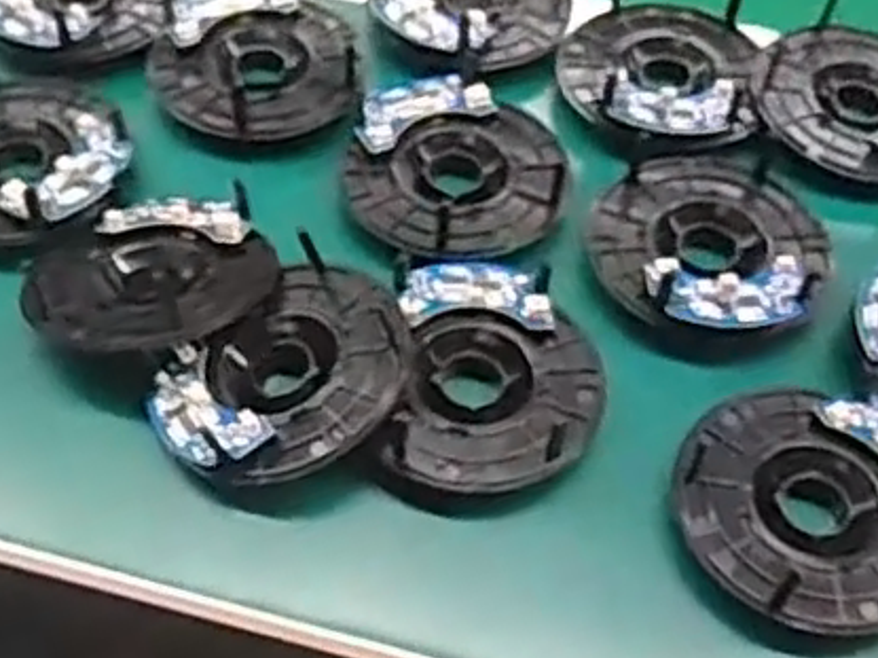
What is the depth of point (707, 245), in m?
0.49
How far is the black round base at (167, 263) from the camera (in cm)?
48.2
